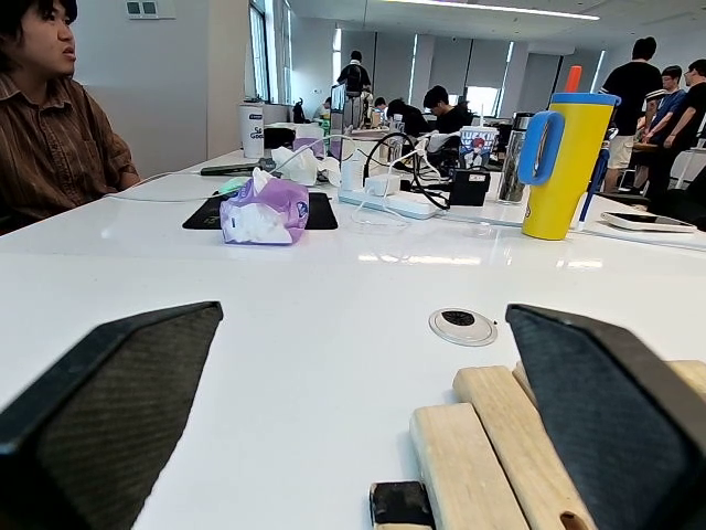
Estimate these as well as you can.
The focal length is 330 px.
1. Give an estimate of the distance between the far-side wooden slats @ (474, 465) and the surface at (192, 343).
142 mm
2. how far is it the surface at (159, 354) to the surface at (543, 251)
540 mm
3. Distance of the surface at (192, 343) from camera < 43 mm?
No
4. camera to the far-side wooden slats @ (474, 465) distance pls
159 mm
5. please estimate depth for the surface at (159, 354)
68 mm
6. Find the distance between the surface at (496, 301) and the surface at (297, 194).
322 mm
